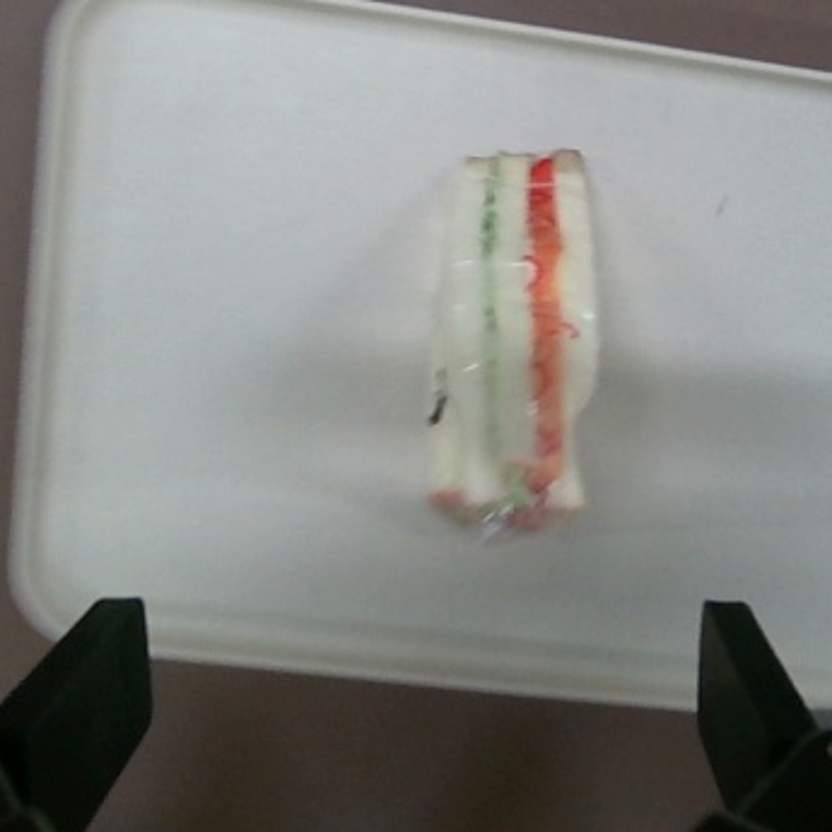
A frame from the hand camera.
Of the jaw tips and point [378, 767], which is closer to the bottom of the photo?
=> Point [378, 767] is nearer the bottom of the photo than the jaw tips.
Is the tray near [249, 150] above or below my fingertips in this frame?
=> The tray near [249, 150] appears above the fingertips in the frame.
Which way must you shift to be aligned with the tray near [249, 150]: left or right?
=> The answer is left.
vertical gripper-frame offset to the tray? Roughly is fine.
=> You need 3 in up.
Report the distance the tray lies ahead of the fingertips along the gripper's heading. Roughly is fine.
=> 8 in forward.
